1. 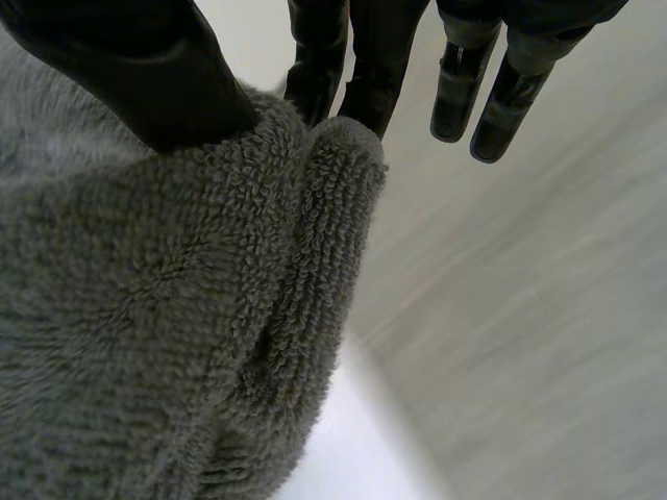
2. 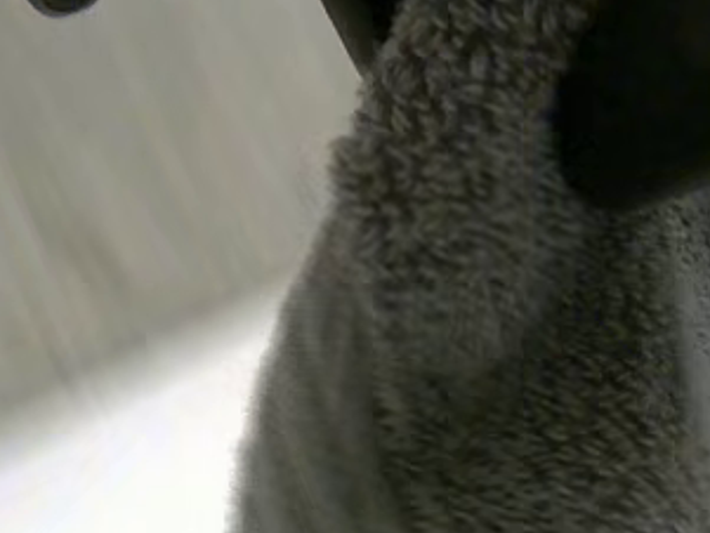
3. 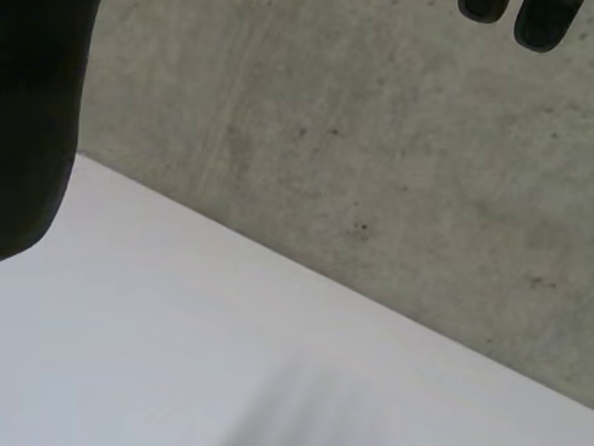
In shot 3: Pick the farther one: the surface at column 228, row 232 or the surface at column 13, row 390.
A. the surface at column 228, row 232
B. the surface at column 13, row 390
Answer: A
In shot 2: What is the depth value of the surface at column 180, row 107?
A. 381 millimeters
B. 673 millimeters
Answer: B
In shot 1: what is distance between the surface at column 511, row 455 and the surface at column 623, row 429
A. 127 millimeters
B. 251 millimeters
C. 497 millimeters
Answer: A
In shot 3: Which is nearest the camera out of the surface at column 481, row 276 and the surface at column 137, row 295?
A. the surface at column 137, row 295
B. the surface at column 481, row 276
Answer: A
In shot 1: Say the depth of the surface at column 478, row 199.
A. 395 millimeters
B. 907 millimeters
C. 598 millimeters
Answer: C
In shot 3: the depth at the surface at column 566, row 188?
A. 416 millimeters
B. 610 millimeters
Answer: B
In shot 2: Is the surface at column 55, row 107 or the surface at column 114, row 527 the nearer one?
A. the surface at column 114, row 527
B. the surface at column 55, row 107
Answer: A
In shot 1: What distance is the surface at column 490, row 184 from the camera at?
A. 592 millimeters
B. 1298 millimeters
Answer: A
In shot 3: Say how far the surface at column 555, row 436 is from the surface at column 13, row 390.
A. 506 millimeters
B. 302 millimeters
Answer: A
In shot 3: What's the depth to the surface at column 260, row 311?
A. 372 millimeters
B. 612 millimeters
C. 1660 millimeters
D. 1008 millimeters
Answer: B
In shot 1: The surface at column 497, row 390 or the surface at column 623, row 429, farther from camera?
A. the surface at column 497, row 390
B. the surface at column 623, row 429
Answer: A
